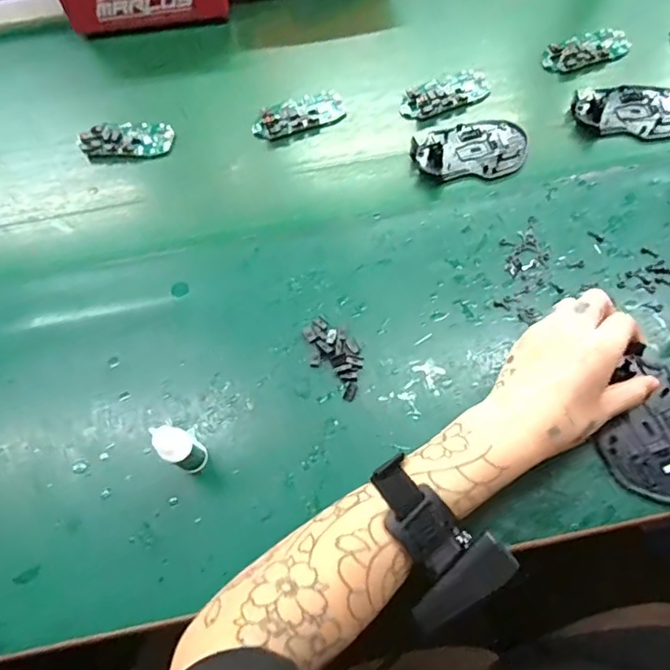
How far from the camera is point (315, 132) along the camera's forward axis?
55.0 cm

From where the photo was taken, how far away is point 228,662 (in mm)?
256

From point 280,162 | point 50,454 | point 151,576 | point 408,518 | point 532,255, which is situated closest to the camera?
point 408,518

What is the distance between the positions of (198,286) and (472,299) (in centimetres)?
23.7

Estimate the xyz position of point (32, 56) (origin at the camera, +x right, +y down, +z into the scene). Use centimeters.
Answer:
(-36.7, -33.9, 65.4)

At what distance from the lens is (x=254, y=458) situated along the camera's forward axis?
15.39 inches

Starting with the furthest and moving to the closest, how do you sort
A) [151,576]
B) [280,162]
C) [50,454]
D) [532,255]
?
[280,162], [532,255], [50,454], [151,576]

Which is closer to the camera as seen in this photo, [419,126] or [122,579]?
[122,579]

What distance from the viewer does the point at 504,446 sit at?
32.1cm

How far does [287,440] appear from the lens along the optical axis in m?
0.39

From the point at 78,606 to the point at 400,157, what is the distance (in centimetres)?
46.4

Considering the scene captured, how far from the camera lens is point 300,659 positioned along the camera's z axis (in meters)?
0.27

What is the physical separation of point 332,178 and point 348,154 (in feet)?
0.10

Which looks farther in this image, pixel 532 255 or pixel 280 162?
pixel 280 162

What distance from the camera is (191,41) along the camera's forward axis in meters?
0.64

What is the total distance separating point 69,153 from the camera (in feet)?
1.85

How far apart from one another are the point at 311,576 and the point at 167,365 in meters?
0.22

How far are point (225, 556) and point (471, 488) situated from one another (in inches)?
6.98

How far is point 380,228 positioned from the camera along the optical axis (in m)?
0.48

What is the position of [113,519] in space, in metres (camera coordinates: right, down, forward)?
(-0.158, 0.133, 0.377)

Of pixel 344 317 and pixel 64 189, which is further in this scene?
pixel 64 189

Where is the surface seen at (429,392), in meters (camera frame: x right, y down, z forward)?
(0.074, 0.045, 0.401)

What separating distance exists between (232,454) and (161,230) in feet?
0.77
